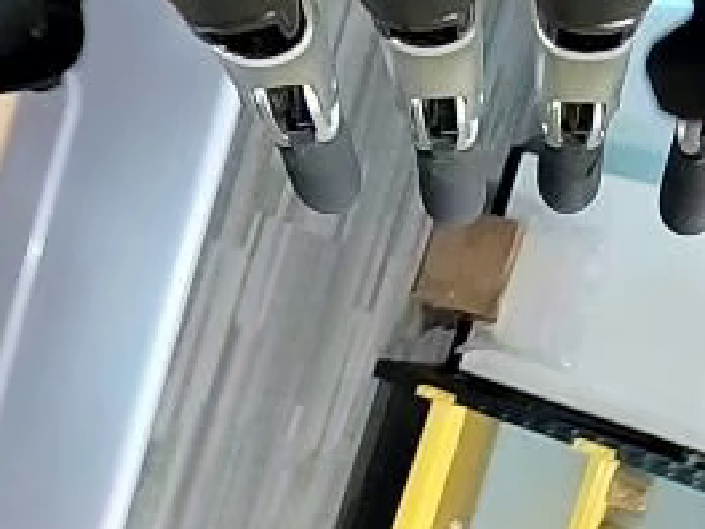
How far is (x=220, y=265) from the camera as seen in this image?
1061 millimetres

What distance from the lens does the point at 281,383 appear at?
1228 millimetres

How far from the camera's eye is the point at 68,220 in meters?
0.446

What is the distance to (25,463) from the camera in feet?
1.458

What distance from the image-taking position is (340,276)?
130.3cm

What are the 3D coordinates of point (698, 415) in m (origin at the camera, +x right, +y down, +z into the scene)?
(0.667, 0.286, 1.518)

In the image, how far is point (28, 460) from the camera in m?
0.444

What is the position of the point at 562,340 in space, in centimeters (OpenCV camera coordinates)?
(41.4, 14.8, 161.6)

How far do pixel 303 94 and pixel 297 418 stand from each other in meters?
1.167

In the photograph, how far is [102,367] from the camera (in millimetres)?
436

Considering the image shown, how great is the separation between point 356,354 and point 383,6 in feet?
4.193

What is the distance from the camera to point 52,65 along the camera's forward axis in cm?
37.3

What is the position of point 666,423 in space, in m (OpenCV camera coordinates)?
(0.609, 0.305, 1.537)

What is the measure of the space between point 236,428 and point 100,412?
0.739 metres

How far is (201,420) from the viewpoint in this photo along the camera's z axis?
1.091m
